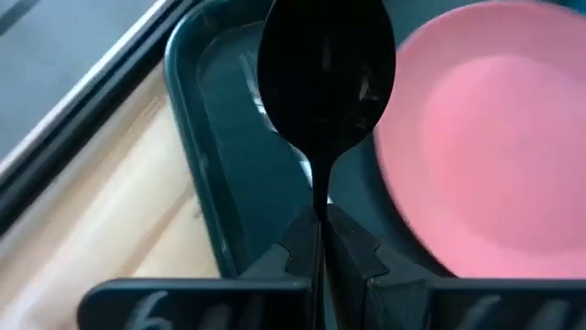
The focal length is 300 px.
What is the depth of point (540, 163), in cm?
23.4
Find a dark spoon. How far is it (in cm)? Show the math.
Location: (327, 74)
Endpoints: (265, 110), (384, 110)
Apparent size = 384 - 265 = 119 px
Real size ≈ 3.7 cm
Distance = focal length × real size / apparent size = 300 × 3.7 / 119 = 9.3 cm
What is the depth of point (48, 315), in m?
0.199
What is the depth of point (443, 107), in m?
0.247
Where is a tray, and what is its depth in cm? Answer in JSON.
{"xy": [211, 137], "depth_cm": 23.0}
